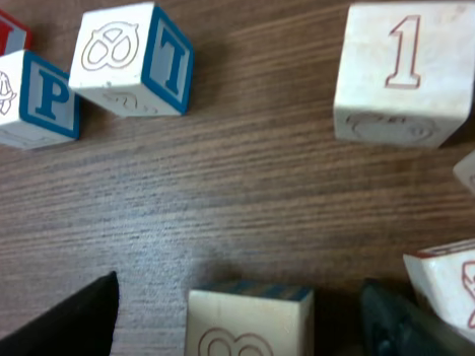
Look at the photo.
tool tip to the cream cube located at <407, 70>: 3 inches
